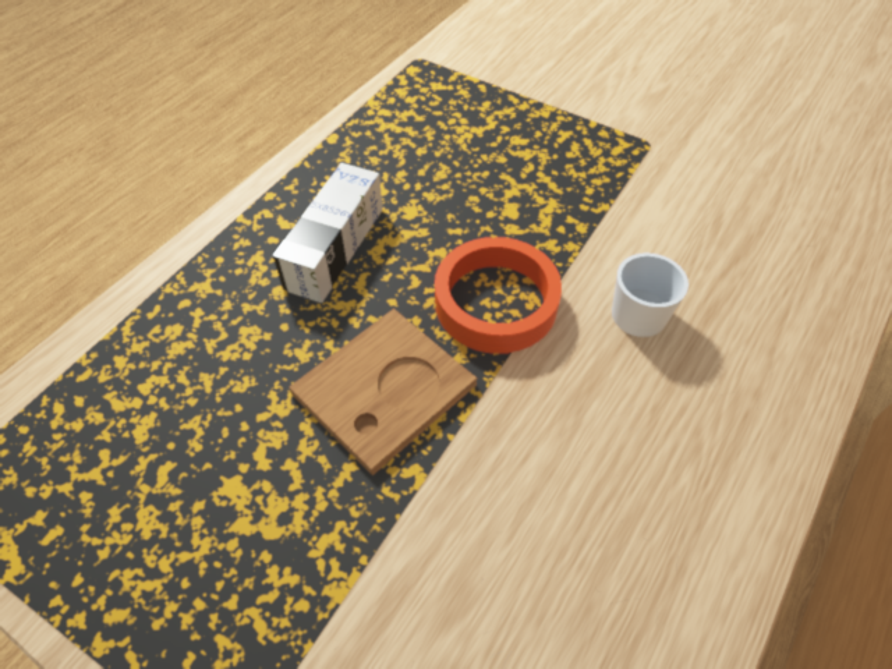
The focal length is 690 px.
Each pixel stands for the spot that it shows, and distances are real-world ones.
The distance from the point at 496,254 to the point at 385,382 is 0.14 meters.
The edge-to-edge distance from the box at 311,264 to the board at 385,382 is 0.05 meters.
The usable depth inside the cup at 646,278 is 0.04 meters.
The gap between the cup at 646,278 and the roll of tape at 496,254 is 0.04 meters.
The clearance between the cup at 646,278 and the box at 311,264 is 0.21 meters.
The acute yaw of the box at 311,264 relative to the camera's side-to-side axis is 68 deg.
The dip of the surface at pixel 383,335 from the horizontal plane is 0 deg.
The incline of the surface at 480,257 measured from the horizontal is 89 deg.
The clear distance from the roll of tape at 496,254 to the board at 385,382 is 0.02 meters.
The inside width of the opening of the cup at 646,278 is 0.05 meters.
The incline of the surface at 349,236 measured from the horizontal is 90 deg.
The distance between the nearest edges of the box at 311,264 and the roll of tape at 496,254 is 0.08 meters.
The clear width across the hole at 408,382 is 0.04 meters.
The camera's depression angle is 54 deg.
